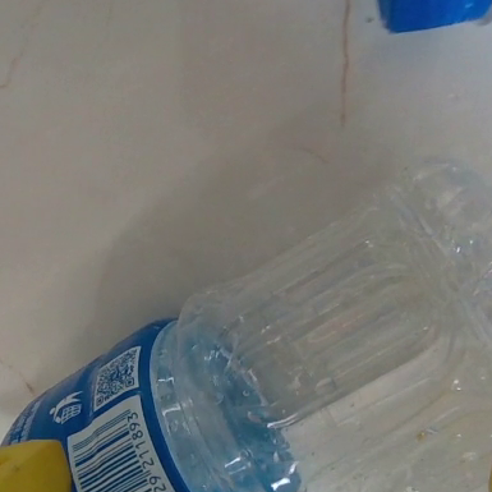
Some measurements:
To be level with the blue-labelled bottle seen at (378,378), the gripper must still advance 1.8 in.
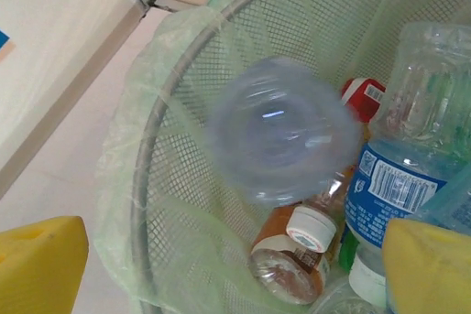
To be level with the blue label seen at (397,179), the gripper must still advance 3.0 in.
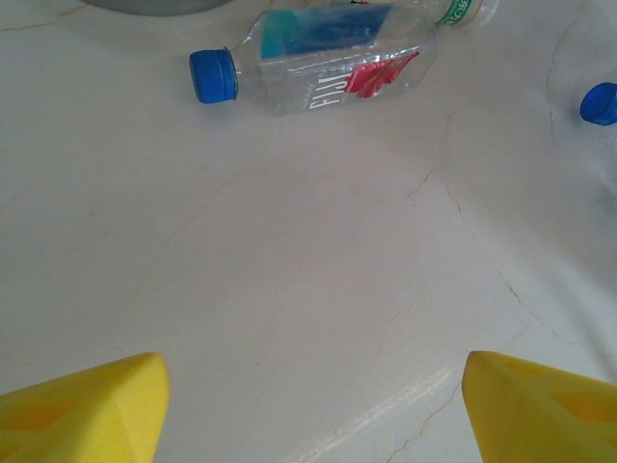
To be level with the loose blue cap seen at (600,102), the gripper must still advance 10.3 in.
